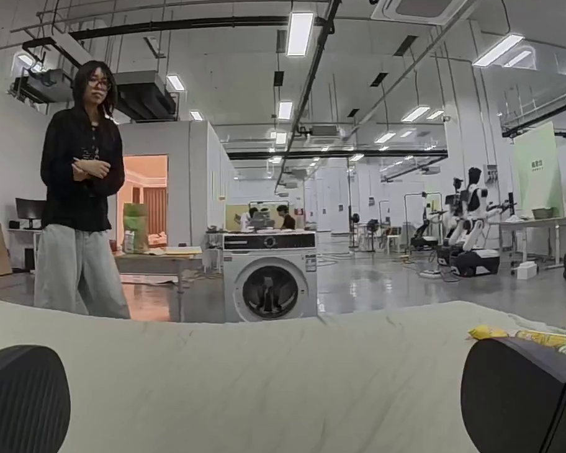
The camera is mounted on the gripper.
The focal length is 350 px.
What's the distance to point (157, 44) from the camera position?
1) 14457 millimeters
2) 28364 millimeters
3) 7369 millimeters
3
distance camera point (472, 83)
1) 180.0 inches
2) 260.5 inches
2
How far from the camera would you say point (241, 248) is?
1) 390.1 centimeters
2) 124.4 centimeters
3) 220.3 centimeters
3
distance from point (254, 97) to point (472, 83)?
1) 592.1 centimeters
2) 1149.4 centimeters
1
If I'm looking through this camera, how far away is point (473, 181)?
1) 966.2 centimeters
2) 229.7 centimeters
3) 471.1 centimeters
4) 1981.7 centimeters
3
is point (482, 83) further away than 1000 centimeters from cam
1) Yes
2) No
2
